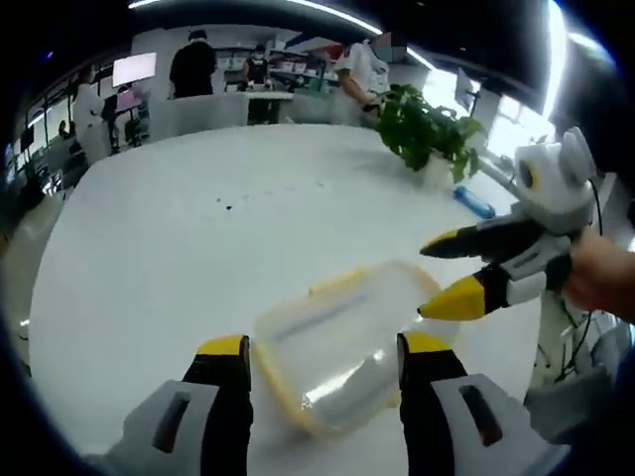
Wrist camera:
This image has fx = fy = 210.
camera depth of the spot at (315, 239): 0.32 m
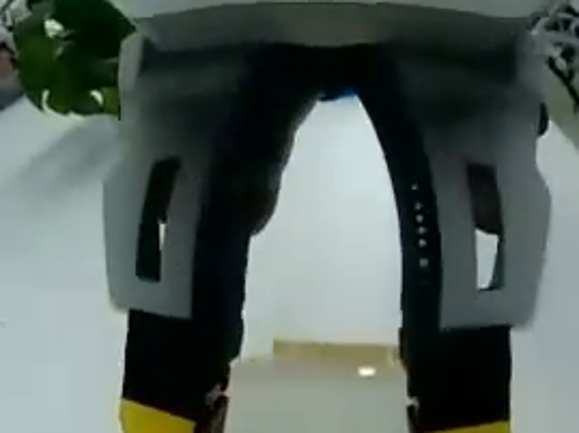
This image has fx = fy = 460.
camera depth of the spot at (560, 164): 0.48 m
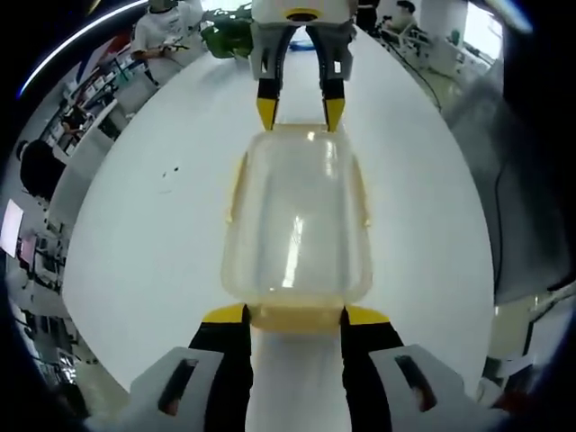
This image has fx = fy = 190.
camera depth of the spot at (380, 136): 0.30 m
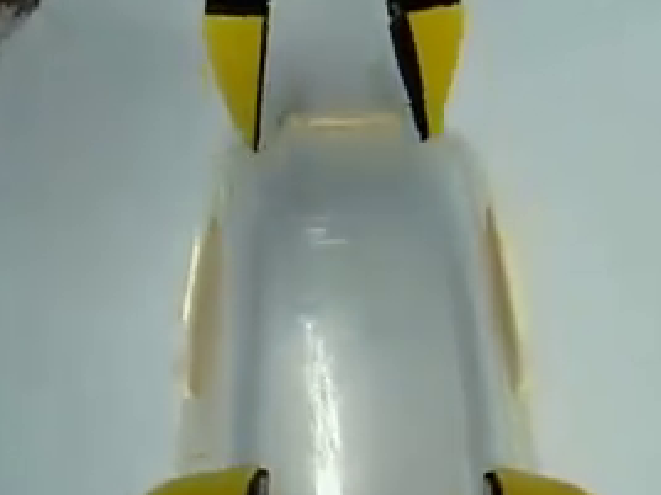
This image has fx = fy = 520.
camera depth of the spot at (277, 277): 0.26 m
